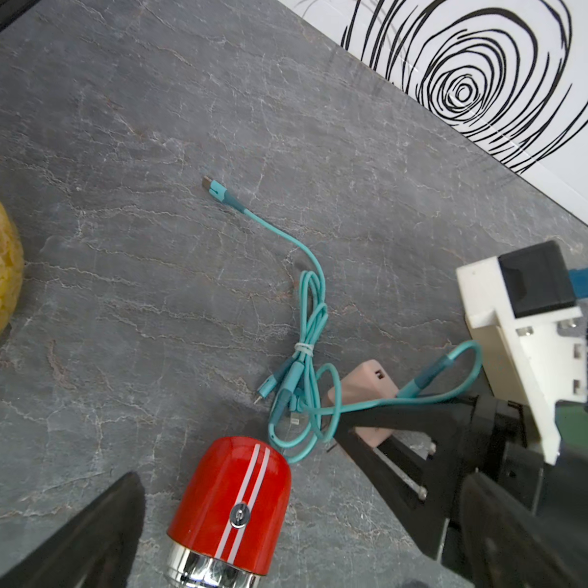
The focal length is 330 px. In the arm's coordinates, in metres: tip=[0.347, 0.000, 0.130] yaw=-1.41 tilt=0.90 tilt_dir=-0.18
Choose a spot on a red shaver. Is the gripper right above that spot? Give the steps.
Red shaver: at (227, 521)
Going straight down, the gripper lands at: (234, 460)
Offset right in the image ≈ -0.002 m
Offset up in the image ≈ -0.026 m
Image right, in the arm's axes = (cos(yaw), sin(yaw)) = (cos(-1.41), sin(-1.41)) = (0.160, -0.987)
Image up, in the arm's axes = (-sin(yaw), cos(yaw)) = (0.987, 0.160)
Move = offset right × image right + offset up × image up = -0.002 × (0.160, -0.987) + (-0.026) × (0.987, 0.160) = (-0.026, -0.002) m
Target = tip + move = (0.347, 0.000) + (-0.026, -0.002) = (0.321, -0.002) m
Length of the move = √((-0.026)² + (-0.002)²) = 0.026 m
Lined up (within 0.02 m)? 0.026 ≥ 0.02, so no
